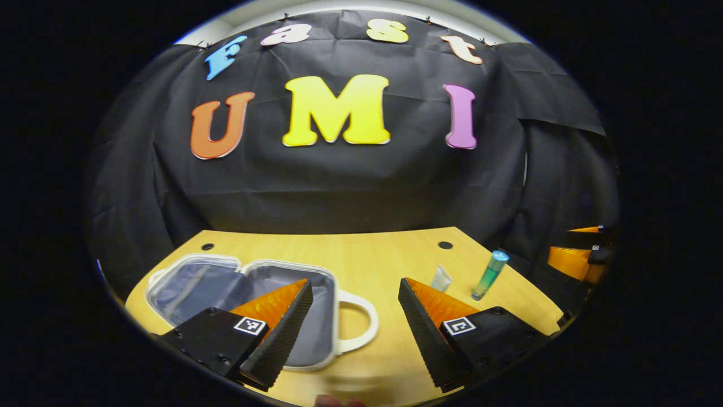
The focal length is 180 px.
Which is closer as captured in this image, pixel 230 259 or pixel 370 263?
pixel 230 259

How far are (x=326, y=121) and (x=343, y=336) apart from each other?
0.601 meters

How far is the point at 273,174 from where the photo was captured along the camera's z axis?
514 mm

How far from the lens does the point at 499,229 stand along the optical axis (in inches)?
28.18

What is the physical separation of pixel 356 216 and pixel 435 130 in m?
0.436

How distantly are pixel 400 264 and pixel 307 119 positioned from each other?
54.8 cm

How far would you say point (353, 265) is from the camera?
441 millimetres

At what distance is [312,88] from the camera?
435mm

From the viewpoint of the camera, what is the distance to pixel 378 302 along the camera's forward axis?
0.317m

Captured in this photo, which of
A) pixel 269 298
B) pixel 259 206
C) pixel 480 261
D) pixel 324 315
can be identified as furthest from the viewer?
pixel 259 206

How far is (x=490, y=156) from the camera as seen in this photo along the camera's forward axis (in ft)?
1.890

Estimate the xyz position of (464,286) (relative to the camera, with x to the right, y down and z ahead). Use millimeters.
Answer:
(251, 223, 338)

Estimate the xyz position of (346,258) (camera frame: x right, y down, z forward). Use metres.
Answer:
(-0.039, 0.166, 0.477)

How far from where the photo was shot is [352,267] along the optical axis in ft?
1.424

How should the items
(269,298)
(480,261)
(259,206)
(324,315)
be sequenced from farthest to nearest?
1. (259,206)
2. (480,261)
3. (324,315)
4. (269,298)

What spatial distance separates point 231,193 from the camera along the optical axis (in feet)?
1.678

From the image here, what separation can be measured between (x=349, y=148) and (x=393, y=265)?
402 mm

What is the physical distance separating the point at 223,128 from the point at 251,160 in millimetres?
198

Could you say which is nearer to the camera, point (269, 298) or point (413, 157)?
point (269, 298)

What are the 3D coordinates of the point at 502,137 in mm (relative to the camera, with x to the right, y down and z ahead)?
(635, -343, 553)

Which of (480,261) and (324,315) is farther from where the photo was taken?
(480,261)

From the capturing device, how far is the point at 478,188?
0.617 metres

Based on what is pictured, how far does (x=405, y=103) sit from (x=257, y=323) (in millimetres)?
651
